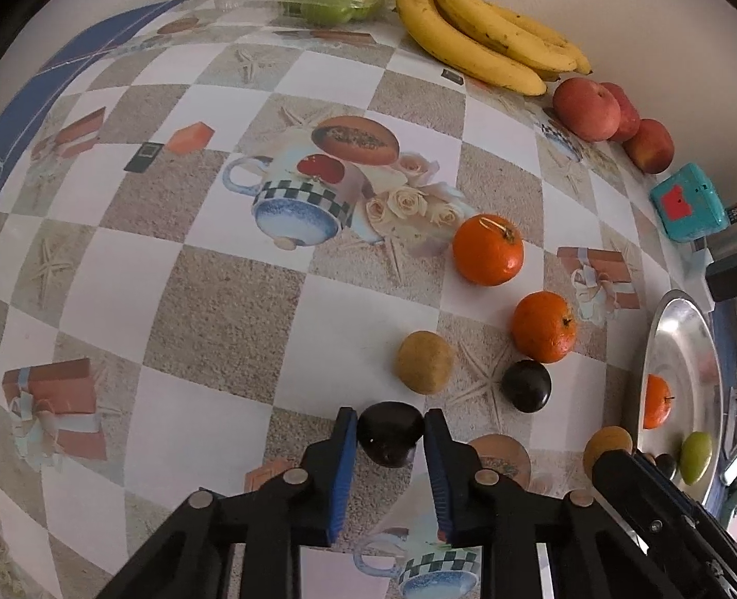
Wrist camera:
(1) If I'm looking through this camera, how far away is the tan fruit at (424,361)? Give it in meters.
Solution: 0.121
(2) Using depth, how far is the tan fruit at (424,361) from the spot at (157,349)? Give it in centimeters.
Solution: 11.8
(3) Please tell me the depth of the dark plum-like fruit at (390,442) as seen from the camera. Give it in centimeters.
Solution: 11.0
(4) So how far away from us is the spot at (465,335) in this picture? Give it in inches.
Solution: 6.0
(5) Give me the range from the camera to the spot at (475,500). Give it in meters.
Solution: 0.066
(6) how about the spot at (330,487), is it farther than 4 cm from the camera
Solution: Yes
